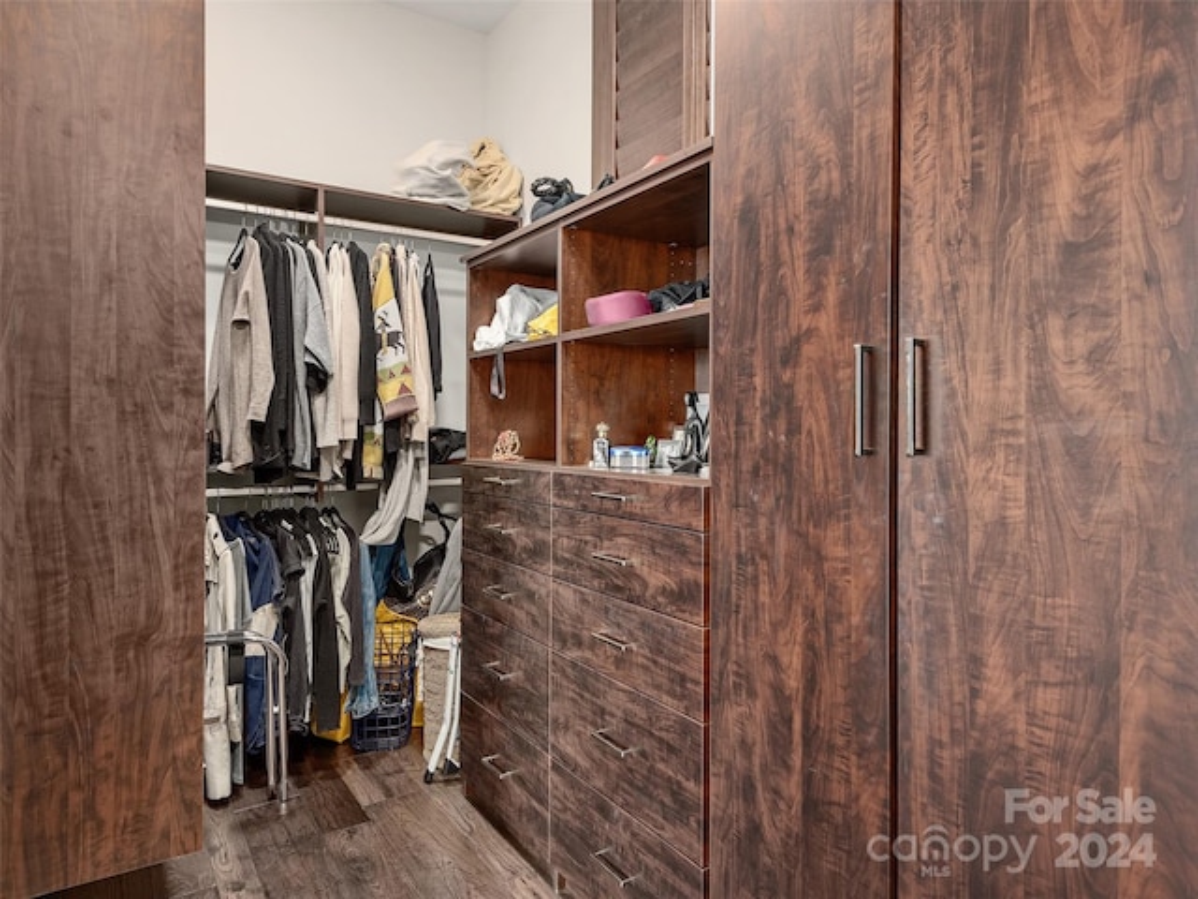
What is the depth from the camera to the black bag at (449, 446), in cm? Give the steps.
Edges: (428, 445), (466, 445)
Real size across the view: about 15.2 cm
Apparent size = 466 - 428 = 38 px
Focal length: about 780 px
Depth = focal length * real size / apparent size = 780 * 15.2 / 38 = 312.0 cm
